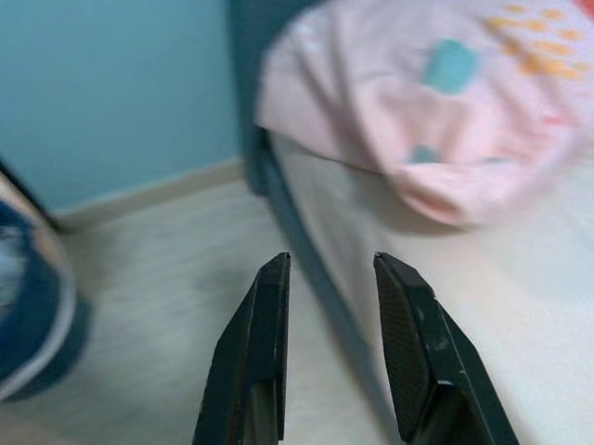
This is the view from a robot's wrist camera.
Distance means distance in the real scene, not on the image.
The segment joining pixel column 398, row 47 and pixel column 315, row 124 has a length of 5.5 in.
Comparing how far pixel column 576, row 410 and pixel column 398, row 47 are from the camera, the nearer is pixel column 576, row 410.
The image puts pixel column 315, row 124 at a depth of 19.5 in.
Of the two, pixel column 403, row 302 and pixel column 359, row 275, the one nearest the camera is pixel column 403, row 302.
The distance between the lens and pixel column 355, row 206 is 18.1 in.
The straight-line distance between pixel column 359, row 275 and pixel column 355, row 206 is 3.4 in.
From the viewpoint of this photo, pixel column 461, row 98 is 13.8 in away.
